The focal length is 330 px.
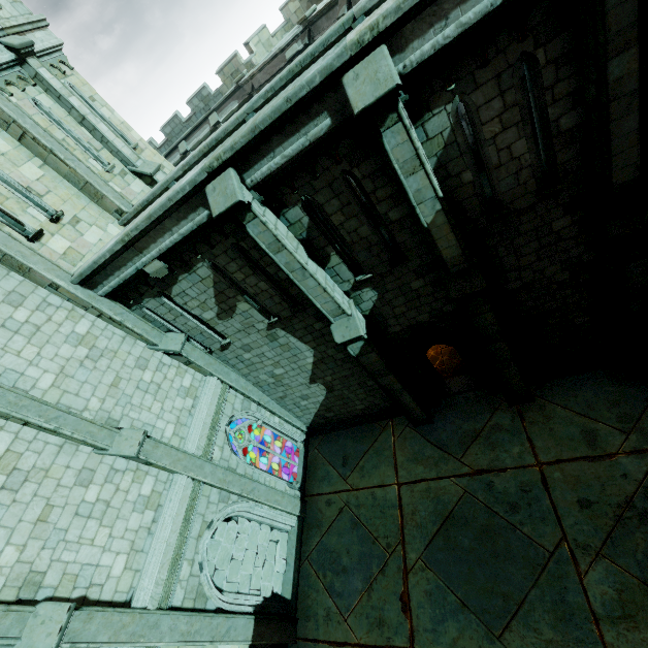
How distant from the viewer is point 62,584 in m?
6.69

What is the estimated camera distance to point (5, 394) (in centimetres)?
680

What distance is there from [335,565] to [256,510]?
315cm

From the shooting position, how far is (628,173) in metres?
5.84

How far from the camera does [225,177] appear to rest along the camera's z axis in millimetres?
6304

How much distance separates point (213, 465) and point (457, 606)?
7551mm

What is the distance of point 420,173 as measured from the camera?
237 inches

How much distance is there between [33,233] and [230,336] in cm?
580

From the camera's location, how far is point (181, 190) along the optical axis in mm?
6576

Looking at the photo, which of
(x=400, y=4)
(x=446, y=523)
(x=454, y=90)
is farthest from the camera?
(x=446, y=523)

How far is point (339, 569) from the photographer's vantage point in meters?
10.7

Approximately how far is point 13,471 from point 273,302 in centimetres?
666

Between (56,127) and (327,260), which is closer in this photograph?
(327,260)

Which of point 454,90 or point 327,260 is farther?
point 327,260

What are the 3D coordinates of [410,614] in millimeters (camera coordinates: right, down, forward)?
(2339, 7901, 8964)

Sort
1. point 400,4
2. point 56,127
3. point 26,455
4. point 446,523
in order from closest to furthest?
point 400,4, point 26,455, point 446,523, point 56,127

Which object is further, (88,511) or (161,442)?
(161,442)

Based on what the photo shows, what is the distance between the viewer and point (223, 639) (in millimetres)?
8398

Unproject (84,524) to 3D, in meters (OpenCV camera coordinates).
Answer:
(-5.33, 4.46, 7.32)

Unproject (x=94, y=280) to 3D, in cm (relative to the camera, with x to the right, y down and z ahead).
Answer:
(-608, -116, 873)

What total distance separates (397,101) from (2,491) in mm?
10251

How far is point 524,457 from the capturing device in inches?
375

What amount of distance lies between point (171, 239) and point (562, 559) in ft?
39.2
